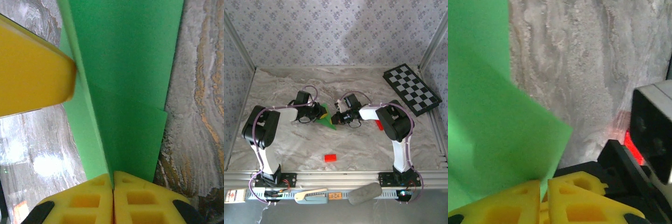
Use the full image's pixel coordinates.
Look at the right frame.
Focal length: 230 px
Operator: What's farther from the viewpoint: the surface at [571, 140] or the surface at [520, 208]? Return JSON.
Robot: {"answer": "surface at [571, 140]"}
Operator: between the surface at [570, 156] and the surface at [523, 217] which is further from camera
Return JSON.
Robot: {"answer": "surface at [570, 156]"}
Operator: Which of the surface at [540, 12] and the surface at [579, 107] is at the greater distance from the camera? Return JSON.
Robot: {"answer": "surface at [579, 107]"}
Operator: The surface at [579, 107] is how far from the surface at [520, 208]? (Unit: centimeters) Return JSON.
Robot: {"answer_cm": 12.7}
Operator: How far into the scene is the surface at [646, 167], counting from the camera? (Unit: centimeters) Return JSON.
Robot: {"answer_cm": 16.5}
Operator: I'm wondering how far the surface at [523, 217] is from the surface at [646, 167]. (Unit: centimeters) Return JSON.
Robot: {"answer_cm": 12.5}
